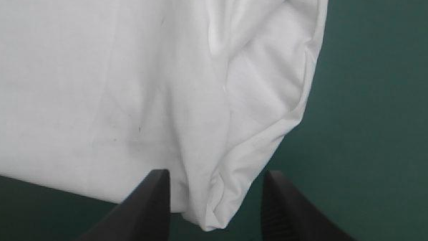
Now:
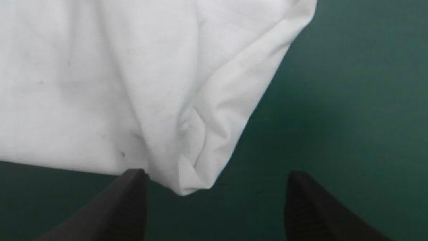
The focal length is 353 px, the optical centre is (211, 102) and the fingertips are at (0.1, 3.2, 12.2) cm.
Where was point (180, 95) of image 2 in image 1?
[214, 160]
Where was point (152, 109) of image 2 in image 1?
[196, 166]
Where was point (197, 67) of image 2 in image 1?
[226, 142]
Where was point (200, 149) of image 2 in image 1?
[219, 200]
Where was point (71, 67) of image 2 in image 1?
[140, 132]
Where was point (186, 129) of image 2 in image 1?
[214, 183]
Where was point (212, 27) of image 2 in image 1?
[237, 117]
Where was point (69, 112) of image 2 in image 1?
[132, 163]
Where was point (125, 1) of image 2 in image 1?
[188, 96]
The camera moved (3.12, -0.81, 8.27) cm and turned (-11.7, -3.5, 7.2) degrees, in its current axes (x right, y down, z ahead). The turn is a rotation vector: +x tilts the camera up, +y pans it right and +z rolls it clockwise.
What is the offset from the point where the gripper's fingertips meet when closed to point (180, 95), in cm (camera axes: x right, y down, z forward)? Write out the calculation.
In image 1: (214, 160)
Lens distortion: small
Without the rotation = (214, 160) rotated by (11.7, 3.5, -7.2) degrees = (238, 85)
Disparity in x = 238 - 180 = 58 px
Pixels from centre = 238 - 211 = 27 px
Depth = (focal length * move right - pixels from centre * move ahead) / disparity = (353 * 3.12 - 27 * 8.27) / 58 = (1101.36 - 223.29) / 58 = 878.07 / 58 = 15.1 cm
Right of the camera = (x - centre x) * depth / focal length = (180 - 211) * 15.1 / 353 = -1.3 cm
Down from the camera = (y - centre y) * depth / focal length = (95 - 102) * 15.1 / 353 = -0.3 cm
From the fingertips = (right, down, depth) - fingertips = (-1.3, -0.3, 15.1) - (0.1, 3.2, 12.2) = (-1.4, -3.5, 2.9) cm
Would closing now pinch that exact spot? no
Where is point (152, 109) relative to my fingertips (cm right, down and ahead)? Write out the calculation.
In image 1: (196, 166)
Lens distortion: small
Without the rotation = (196, 166) rotated by (11.7, 3.5, -7.2) degrees = (221, 93)
Disparity in x = 221 - 152 = 69 px
Pixels from centre = 221 - 211 = 10 px
Depth = (focal length * move right - pixels from centre * move ahead) / disparity = (353 * 3.12 - 10 * 8.27) / 69 = (1101.36 - 82.7) / 69 = 1018.66 / 69 = 14.8 cm
Right of the camera = (x - centre x) * depth / focal length = (152 - 211) * 14.8 / 353 = -2.5 cm
Down from the camera = (y - centre y) * depth / focal length = (109 - 102) * 14.8 / 353 = 0.3 cm
From the fingertips = (right, down, depth) - fingertips = (-2.5, 0.3, 14.8) - (0.1, 3.2, 12.2) = (-2.6, -2.9, 2.6) cm
Would closing now pinch that exact spot? no
